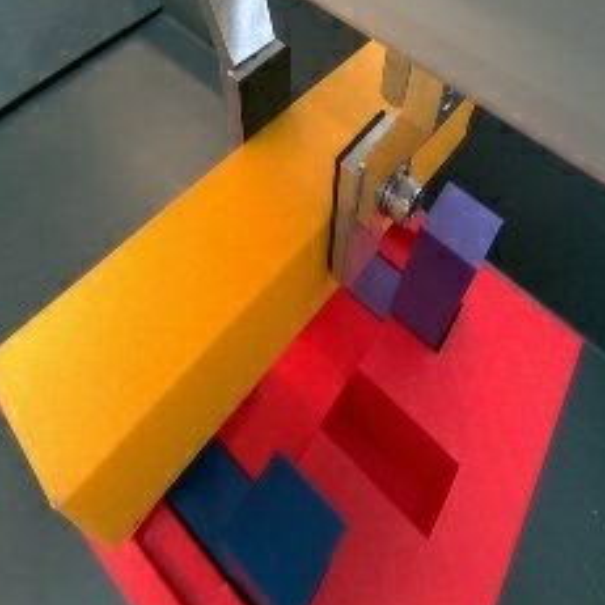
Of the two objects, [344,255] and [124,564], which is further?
[124,564]

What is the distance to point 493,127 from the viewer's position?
0.933 feet

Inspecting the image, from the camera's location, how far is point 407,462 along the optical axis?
0.24 meters

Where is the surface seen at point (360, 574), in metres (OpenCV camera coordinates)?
(0.025, 0.089, 0.179)

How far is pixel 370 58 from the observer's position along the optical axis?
0.528ft

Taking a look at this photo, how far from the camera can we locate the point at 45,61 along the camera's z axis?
1.205 feet

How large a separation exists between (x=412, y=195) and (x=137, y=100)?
34.9 cm

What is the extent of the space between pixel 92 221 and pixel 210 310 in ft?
0.85

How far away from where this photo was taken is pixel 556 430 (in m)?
0.28

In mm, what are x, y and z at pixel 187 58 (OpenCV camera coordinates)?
(-117, -187, 409)

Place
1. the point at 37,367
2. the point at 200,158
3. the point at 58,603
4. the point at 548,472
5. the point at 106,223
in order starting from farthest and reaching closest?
the point at 200,158
the point at 106,223
the point at 548,472
the point at 58,603
the point at 37,367

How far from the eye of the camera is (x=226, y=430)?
0.686ft

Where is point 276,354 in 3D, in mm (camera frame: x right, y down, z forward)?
(-9, 13, 133)

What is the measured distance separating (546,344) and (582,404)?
3.23 inches

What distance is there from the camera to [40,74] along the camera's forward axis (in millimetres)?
365

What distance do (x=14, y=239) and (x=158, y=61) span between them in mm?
195

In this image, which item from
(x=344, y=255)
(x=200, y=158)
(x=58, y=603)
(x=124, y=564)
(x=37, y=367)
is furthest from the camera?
(x=200, y=158)

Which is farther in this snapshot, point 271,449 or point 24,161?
point 24,161

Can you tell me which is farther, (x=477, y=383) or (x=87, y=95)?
(x=87, y=95)

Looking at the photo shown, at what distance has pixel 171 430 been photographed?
0.10m

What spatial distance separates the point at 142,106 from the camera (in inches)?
14.70

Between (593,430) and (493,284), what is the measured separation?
11.1 cm

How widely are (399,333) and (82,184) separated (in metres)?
0.27
